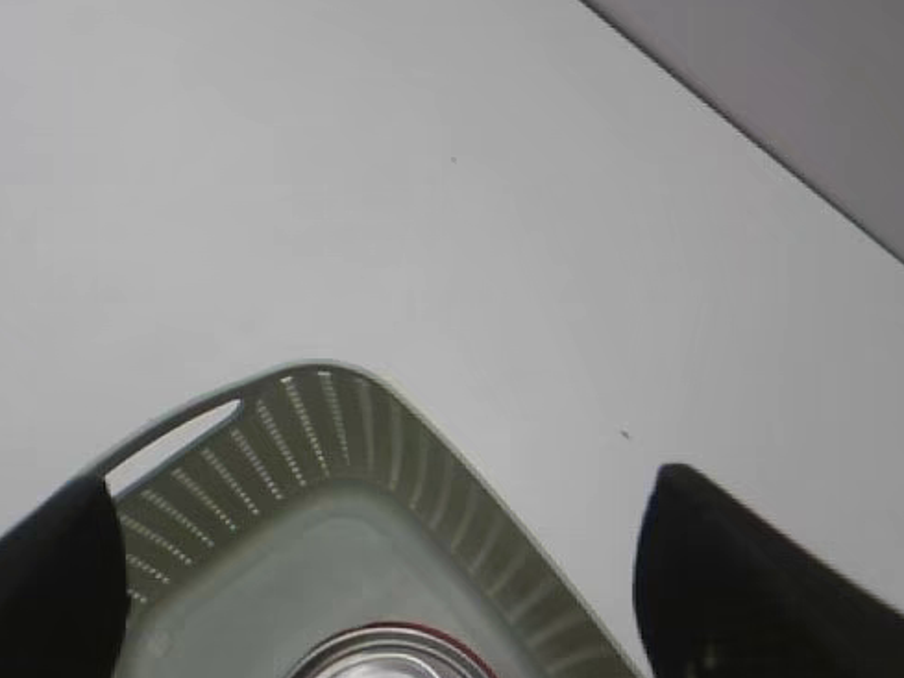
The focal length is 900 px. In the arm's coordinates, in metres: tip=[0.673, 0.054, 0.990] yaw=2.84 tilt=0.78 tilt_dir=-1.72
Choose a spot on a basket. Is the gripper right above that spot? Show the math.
Basket: at (411, 472)
Going straight down, the gripper lands at: (463, 628)
Offset right in the image ≈ -0.016 m
Offset up in the image ≈ 0.054 m
Image right, in the arm's axes = (cos(yaw), sin(yaw)) = (cos(2.84), sin(2.84)) = (-0.955, 0.297)
Image up, in the arm's axes = (-sin(yaw), cos(yaw)) = (-0.297, -0.955)
Move = offset right × image right + offset up × image up = -0.016 × (-0.955, 0.297) + 0.054 × (-0.297, -0.955) = (-0.001, -0.056) m
New position = tip + move = (0.673, 0.054) + (-0.001, -0.056) = (0.672, -0.002) m
Distance to move = √((-0.001)² + (-0.056)²) = 0.056 m
Lined up (within 0.02 m)? 0.056 ≥ 0.02, so no
